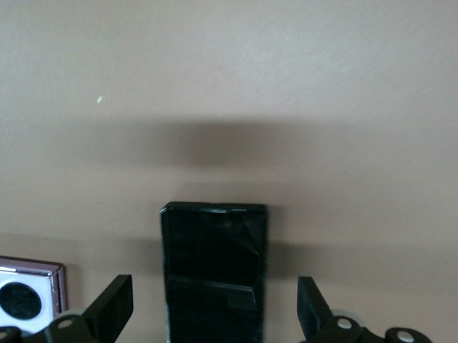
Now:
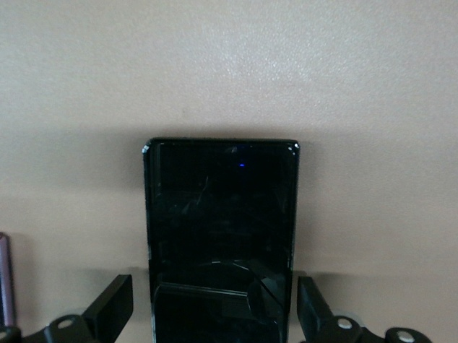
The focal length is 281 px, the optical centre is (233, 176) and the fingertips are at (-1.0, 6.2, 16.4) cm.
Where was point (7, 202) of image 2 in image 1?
[64, 243]
